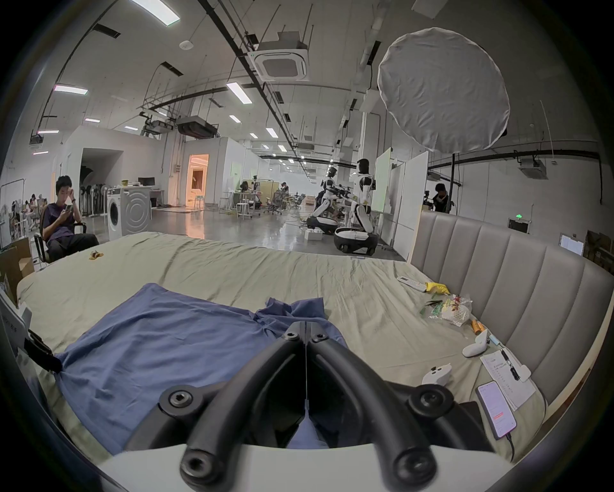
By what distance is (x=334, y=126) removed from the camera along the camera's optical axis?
666.9 cm

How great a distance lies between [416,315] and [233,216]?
5806 mm

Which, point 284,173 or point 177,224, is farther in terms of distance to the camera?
point 284,173

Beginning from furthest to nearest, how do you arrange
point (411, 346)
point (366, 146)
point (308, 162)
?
point (308, 162), point (366, 146), point (411, 346)

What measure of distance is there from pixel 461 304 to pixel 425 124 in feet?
3.450

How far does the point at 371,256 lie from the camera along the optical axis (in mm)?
2900

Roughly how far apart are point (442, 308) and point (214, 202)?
294.57 inches

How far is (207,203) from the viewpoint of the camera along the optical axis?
6393 millimetres

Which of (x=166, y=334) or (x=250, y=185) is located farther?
(x=250, y=185)

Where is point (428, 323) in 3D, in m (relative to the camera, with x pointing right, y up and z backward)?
(0.379, -0.244, -0.455)

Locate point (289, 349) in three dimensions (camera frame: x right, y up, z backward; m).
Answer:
(-0.008, -0.050, -0.078)

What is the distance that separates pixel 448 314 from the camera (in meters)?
0.461

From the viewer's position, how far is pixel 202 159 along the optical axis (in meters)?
6.095

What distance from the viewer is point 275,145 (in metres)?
7.062

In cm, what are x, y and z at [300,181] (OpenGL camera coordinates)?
(-27.3, 262.7, -703.8)

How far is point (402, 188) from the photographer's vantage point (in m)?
3.086

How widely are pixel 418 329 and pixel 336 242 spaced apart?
2.618 meters

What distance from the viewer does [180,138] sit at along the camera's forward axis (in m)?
5.592

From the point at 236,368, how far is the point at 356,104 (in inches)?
298.77

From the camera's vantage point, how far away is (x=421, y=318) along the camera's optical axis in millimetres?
483

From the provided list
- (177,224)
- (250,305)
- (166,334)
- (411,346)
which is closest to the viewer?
(166,334)

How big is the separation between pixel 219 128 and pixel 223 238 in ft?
19.739
